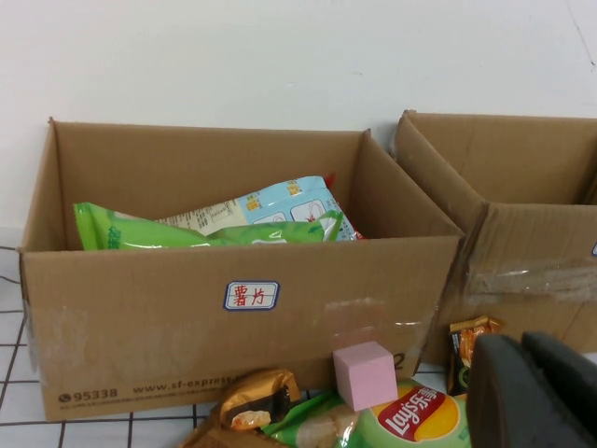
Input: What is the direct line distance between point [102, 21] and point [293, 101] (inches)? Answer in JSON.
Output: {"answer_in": 7.4}
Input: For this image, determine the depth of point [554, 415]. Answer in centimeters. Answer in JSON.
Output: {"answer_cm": 8.0}
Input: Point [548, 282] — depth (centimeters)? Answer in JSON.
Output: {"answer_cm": 50.2}
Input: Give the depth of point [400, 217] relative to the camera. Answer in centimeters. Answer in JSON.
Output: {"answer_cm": 52.9}
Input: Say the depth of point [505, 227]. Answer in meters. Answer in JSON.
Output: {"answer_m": 0.451}
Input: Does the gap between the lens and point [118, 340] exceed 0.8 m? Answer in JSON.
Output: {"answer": false}
